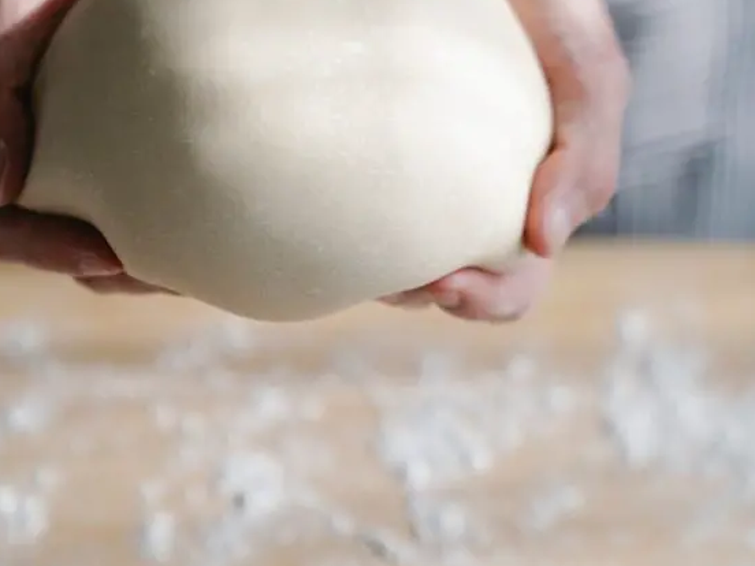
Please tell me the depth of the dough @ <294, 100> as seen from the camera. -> ~89.4 cm
